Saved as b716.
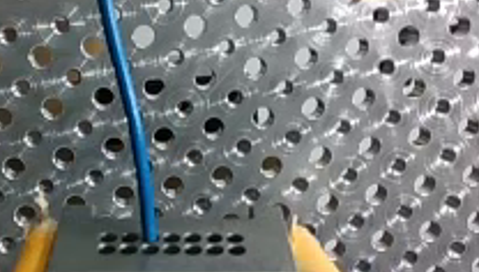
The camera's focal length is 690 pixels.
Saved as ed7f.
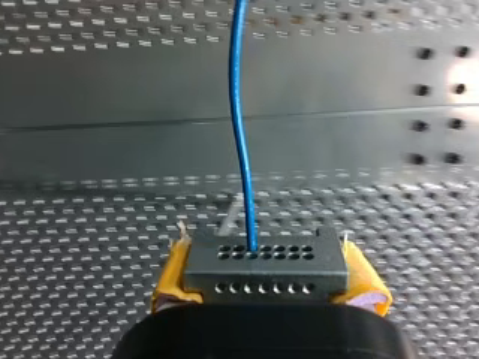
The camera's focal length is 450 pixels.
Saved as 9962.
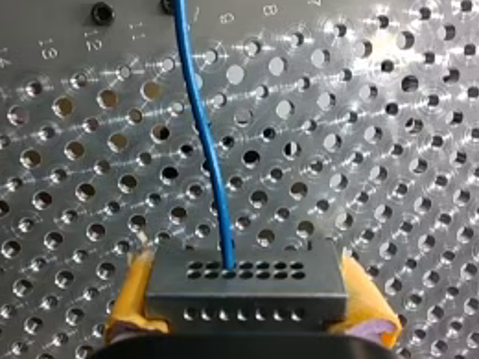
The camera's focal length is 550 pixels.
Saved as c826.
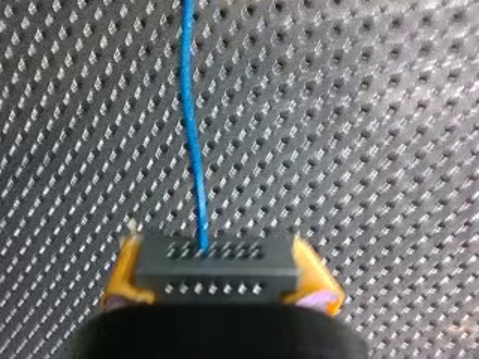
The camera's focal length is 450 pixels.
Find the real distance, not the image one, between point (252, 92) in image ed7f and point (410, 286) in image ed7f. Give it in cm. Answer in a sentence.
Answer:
The vector from point (252, 92) in image ed7f to point (410, 286) in image ed7f has a length of 23.8 centimetres.
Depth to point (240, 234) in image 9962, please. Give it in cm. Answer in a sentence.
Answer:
The distance between the lens and point (240, 234) in image 9962 is 27.2 centimetres.
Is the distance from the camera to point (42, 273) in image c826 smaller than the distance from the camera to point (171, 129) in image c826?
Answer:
no
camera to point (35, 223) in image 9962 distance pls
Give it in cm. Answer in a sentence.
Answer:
The estimated depth of point (35, 223) in image 9962 from the camera is 26.1 centimetres.
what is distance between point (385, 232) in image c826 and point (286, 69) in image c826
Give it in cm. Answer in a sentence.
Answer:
Point (385, 232) in image c826 and point (286, 69) in image c826 are 15.9 centimetres apart.
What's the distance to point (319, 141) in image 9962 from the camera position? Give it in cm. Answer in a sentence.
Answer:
Measured from the camera, point (319, 141) in image 9962 is 26.7 centimetres away.
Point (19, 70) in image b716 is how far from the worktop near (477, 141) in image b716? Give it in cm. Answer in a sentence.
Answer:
A straight line from the worktop near (477, 141) in image b716 to point (19, 70) in image b716 would be 18.3 centimetres long.
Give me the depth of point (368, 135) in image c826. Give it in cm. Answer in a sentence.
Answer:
From the lens, point (368, 135) in image c826 is about 35.7 centimetres away.
